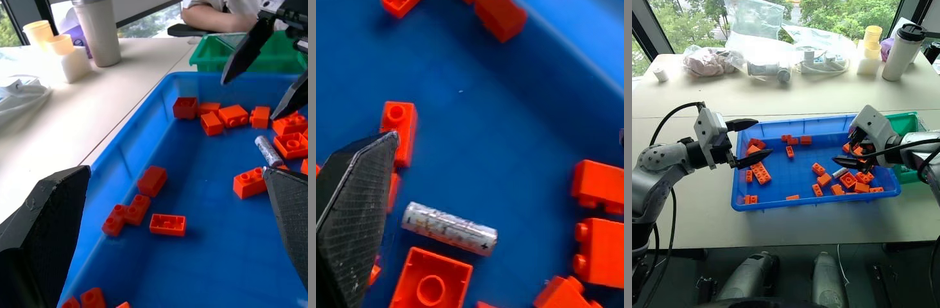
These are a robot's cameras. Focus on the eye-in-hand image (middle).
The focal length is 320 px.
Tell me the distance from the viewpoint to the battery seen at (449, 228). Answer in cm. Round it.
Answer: ~15 centimetres.
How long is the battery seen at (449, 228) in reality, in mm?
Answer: ~44 millimetres.
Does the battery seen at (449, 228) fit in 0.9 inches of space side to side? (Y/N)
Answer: Y.
